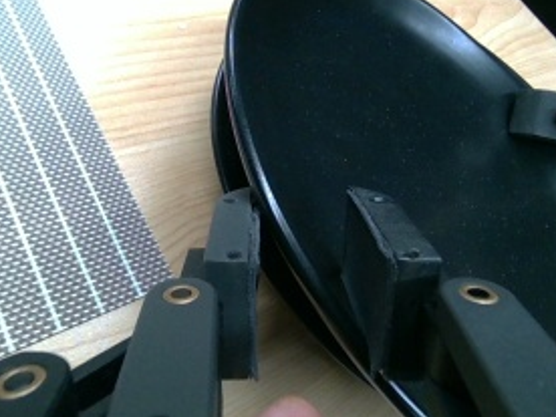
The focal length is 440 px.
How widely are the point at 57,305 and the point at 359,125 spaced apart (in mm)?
137

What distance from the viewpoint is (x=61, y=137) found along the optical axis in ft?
0.510

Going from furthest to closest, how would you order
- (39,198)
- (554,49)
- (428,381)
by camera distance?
(554,49), (39,198), (428,381)

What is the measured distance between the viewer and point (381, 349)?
8.2 centimetres

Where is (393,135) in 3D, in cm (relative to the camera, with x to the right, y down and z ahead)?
(5.3, -3.3, 20.3)

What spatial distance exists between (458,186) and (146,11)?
17.1 cm

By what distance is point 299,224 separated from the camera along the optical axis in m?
0.119

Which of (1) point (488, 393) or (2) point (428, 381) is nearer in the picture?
(1) point (488, 393)

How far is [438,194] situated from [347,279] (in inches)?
4.47

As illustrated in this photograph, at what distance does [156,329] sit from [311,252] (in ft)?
0.170

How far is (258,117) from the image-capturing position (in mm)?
140

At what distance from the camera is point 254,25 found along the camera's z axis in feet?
0.532

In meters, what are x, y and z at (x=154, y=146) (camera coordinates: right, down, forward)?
(-0.049, -0.025, 0.173)

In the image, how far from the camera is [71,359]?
0.407ft

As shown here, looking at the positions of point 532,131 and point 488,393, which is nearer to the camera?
point 488,393

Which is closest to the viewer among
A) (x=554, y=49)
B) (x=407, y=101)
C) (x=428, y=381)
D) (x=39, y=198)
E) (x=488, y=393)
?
(x=488, y=393)

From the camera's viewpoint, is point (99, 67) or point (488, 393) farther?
point (99, 67)

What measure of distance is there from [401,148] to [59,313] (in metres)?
0.154

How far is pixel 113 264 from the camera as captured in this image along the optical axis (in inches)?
5.60

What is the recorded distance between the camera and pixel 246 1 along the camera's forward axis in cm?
15.6

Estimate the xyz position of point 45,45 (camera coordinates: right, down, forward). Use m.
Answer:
(-0.094, -0.066, 0.172)

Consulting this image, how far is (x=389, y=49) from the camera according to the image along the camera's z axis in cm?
21.7

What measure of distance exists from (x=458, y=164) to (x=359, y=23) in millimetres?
83
